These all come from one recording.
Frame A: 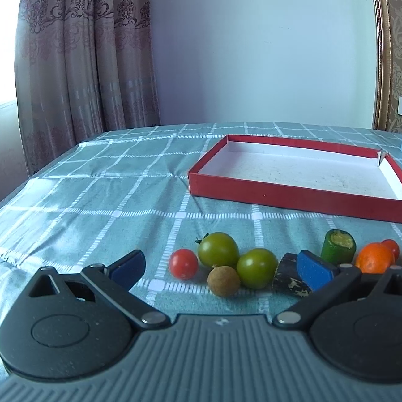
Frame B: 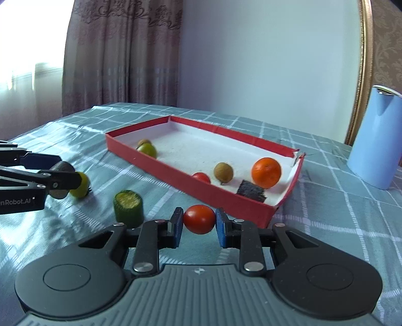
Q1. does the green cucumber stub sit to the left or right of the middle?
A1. left

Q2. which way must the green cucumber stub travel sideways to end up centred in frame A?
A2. left

